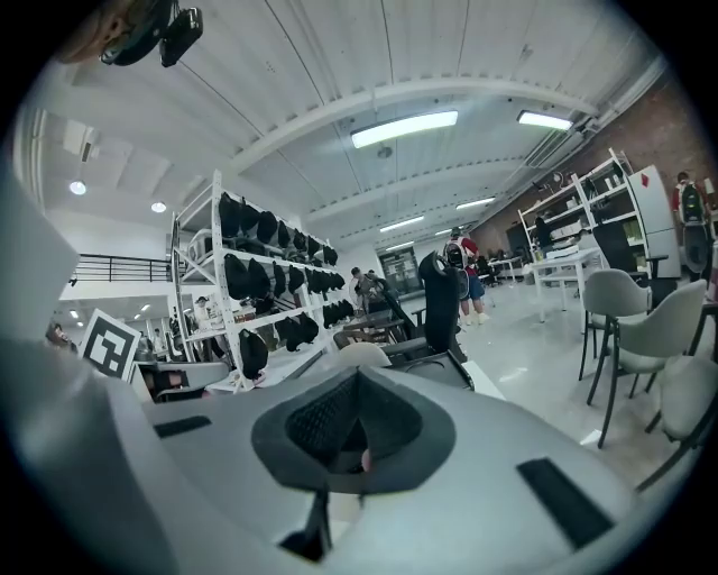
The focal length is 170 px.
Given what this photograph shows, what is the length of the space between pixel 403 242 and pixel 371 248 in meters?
0.89

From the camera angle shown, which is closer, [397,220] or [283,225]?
[283,225]

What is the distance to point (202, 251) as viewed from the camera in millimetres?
783

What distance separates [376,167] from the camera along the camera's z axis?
7.776 ft

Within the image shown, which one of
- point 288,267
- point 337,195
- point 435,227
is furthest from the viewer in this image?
point 435,227

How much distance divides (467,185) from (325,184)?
10.736 feet

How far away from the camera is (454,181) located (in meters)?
3.02

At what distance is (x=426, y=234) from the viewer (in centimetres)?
435.9

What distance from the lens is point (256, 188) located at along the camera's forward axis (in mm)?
1894

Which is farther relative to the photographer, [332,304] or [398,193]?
[398,193]

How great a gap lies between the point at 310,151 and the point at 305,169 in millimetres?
324

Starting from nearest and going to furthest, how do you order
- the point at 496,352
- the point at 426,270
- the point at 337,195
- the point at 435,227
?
the point at 426,270 < the point at 496,352 < the point at 337,195 < the point at 435,227

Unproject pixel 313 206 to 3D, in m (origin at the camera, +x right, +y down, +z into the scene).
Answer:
(-0.867, -1.512, 3.043)

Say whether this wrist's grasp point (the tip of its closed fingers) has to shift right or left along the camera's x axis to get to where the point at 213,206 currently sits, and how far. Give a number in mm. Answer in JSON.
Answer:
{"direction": "left", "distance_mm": 809}

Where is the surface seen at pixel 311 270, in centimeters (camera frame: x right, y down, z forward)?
(-46.5, -13.9, 162.8)

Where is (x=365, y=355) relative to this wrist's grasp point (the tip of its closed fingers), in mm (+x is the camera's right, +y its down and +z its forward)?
(38, 270, 624)

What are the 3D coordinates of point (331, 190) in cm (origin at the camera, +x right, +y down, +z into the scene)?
(-46.6, -162.8, 269.3)

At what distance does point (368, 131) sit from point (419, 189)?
224.6 centimetres

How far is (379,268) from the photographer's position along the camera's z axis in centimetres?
460.6

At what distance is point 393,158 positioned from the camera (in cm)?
222.3

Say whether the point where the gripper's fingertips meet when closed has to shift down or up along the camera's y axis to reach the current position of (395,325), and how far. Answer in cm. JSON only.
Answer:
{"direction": "down", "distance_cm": 26.7}

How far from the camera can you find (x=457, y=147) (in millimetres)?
2069

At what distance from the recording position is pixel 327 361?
7.611 feet

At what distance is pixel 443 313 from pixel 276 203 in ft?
8.96

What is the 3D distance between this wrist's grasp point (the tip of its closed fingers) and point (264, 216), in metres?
1.28

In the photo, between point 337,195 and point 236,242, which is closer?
point 236,242

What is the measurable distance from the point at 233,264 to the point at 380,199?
3.21 metres
